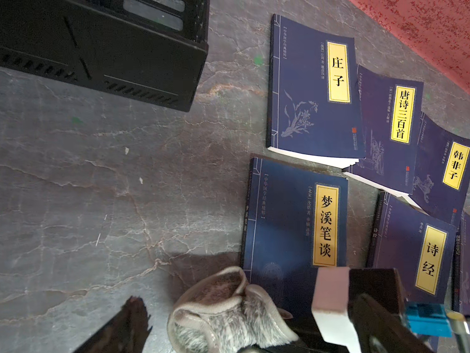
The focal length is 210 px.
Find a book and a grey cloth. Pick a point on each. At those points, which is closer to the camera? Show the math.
Book: at (294, 228), depth ≈ 25.4 cm
Grey cloth: at (226, 313), depth ≈ 17.2 cm
Depths: 17.2 < 25.4
Closer: grey cloth
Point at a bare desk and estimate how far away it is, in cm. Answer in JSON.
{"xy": [66, 195], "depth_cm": 17.4}
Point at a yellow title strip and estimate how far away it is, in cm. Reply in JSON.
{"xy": [326, 225], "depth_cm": 27.3}
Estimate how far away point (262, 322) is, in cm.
17.2
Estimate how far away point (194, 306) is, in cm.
16.8
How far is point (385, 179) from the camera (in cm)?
33.4
